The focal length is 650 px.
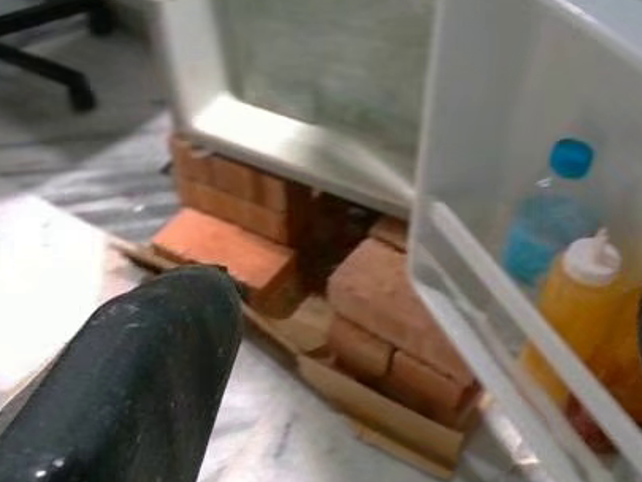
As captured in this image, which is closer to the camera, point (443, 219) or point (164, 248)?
point (443, 219)

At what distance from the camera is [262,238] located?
1.035m

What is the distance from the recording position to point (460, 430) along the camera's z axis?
2.764 ft

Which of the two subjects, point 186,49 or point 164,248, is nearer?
point 186,49

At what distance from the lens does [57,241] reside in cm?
114.9

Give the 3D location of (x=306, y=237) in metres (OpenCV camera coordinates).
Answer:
(-0.019, -0.006, 1.051)

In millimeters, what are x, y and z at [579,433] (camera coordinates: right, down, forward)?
(210, 156, 494)

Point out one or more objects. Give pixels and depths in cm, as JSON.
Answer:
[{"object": "white cap", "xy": [592, 260], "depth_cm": 44.6}, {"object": "lowest door bin", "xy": [552, 425], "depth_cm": 50.1}, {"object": "blue cap", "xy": [571, 159], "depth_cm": 44.5}]

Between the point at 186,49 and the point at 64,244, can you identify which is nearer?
the point at 186,49

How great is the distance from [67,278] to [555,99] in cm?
87.9

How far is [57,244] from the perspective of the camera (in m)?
1.143

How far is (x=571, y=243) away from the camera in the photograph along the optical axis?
47.2 cm

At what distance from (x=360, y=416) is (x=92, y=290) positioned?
0.485 meters

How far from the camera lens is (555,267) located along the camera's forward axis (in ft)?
1.547

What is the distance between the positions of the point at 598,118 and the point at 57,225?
987 millimetres

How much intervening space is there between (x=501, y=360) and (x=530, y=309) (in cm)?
8.1

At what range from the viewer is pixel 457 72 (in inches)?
19.21

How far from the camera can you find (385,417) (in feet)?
2.803
